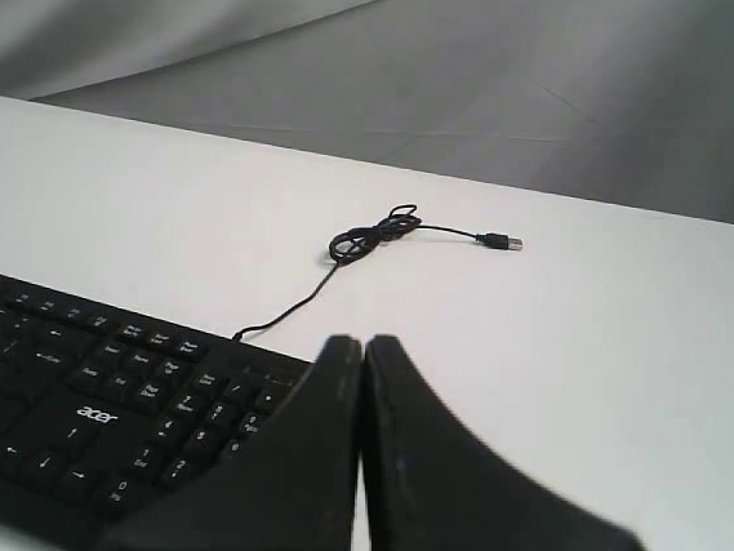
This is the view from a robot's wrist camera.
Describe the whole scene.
A black Acer keyboard lies on a white surface, partly cut off at the left, with its bundled black cable stretching out behind it to a USB plug. Two dark gripper fingers reach in from the bottom of the view. A grey, fabric-like backdrop fills the area beyond the surface.

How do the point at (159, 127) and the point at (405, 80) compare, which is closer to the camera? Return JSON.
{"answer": "point at (159, 127)"}

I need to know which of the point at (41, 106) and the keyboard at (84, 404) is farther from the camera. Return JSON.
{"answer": "point at (41, 106)"}

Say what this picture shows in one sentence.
The picture shows a black keyboard with a coiled USB cable on a white surface, seen from behind a pair of dark gripper fingers.

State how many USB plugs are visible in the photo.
There is one USB plug.

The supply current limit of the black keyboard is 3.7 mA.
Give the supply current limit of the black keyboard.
3.7 mA

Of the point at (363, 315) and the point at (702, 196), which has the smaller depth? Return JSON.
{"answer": "point at (363, 315)"}

